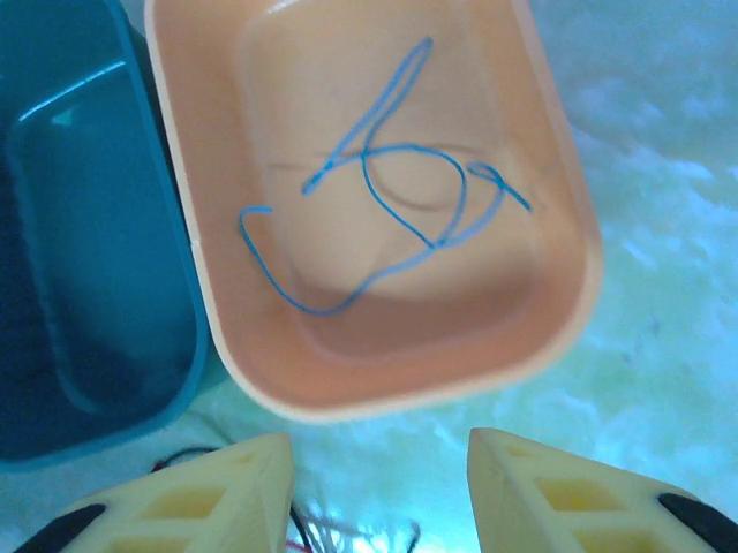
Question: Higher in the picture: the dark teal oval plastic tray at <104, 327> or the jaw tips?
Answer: The dark teal oval plastic tray at <104, 327>.

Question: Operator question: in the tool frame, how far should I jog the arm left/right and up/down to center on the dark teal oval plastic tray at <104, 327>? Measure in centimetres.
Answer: Left by 17.5 centimeters, down by 7.8 centimeters.

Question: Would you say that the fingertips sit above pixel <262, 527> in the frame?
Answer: Yes.

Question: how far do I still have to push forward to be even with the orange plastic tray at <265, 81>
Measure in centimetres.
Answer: 21.7 centimeters.

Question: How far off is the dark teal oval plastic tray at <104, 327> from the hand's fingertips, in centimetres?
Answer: 26.2 centimeters.

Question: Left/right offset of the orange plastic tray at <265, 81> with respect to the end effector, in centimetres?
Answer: Left by 6.4 centimeters.

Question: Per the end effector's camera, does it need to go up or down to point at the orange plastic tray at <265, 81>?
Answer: Up.

